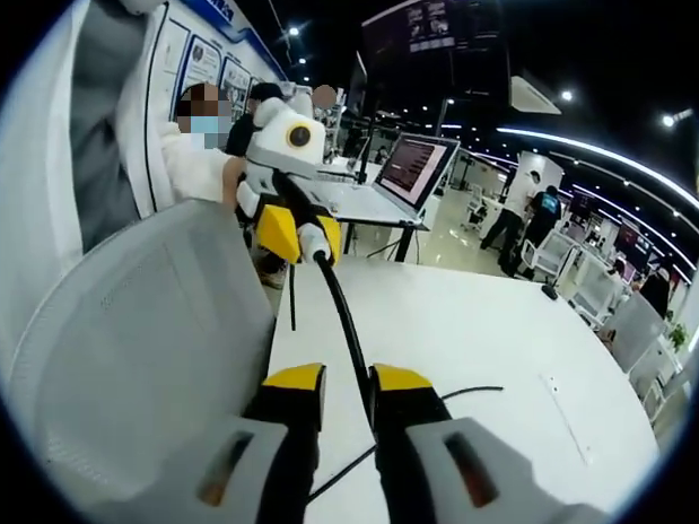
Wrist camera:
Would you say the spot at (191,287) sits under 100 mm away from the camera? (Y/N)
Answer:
N
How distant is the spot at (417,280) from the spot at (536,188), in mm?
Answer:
3183 mm
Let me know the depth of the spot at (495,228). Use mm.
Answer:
3123 mm
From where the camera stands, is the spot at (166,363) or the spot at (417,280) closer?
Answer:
the spot at (166,363)
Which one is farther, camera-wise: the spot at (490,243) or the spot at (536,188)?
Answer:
the spot at (490,243)
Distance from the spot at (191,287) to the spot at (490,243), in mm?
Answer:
3899 mm
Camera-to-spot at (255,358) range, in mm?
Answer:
336 mm
